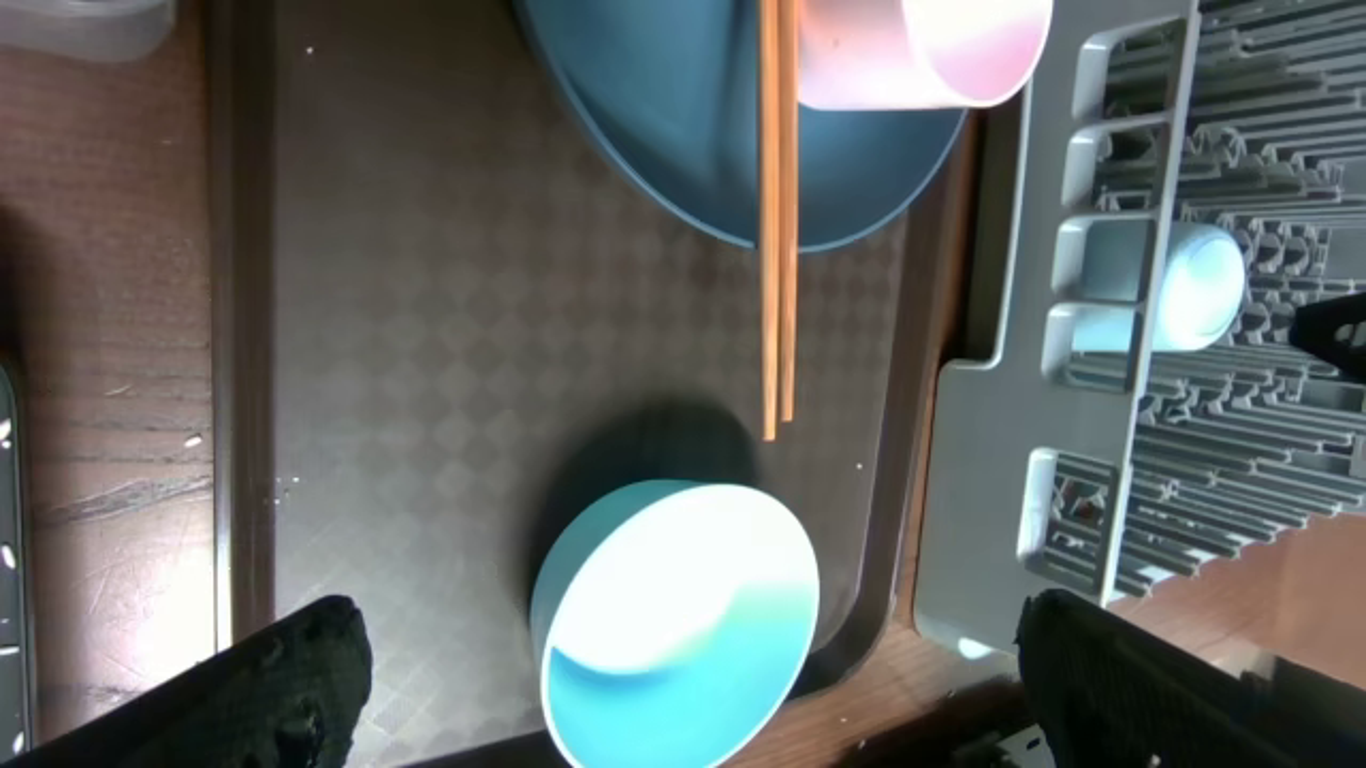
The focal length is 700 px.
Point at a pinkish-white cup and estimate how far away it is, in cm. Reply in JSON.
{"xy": [899, 54], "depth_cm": 21.8}
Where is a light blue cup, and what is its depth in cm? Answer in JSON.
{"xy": [675, 596], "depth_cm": 30.5}
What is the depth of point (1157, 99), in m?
0.289
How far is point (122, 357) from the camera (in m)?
0.194
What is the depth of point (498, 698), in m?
0.270
